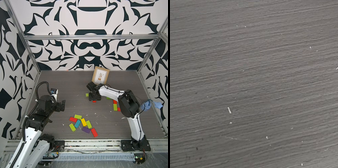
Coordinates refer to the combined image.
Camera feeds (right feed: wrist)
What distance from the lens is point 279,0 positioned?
42.2 centimetres

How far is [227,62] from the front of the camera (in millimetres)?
378

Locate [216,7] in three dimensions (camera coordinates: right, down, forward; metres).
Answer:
(-0.066, -0.137, 0.434)

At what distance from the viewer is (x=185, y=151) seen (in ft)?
1.069

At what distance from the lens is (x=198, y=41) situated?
1.324ft

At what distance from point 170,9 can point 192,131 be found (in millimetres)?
233

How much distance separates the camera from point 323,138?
305mm

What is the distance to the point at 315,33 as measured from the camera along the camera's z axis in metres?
0.379

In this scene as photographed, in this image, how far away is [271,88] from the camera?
347 mm

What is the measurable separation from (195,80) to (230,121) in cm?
8.8

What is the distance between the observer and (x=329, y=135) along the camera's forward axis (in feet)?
1.003

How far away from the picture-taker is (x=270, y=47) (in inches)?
14.89

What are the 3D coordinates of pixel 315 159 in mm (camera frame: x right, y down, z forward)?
(84, 94, 296)

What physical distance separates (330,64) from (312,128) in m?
0.104

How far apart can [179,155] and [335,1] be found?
1.165ft

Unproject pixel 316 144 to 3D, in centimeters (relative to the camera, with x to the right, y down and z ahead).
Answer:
(8.9, 7.8, 30.3)

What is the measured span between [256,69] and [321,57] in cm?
10.8
